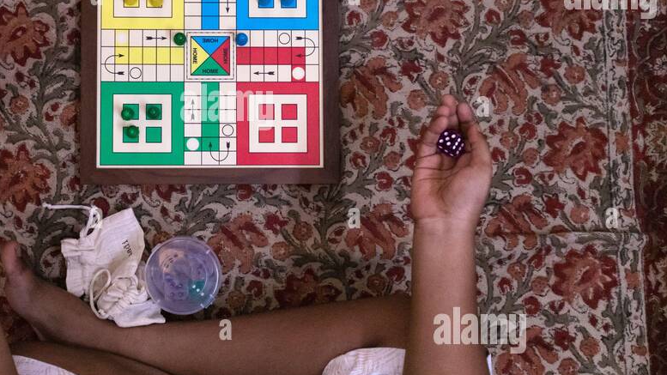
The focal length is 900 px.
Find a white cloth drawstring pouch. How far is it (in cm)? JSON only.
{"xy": [110, 267], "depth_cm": 107.1}
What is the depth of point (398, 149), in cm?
109.0
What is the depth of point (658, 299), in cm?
108.1
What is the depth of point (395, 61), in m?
1.096
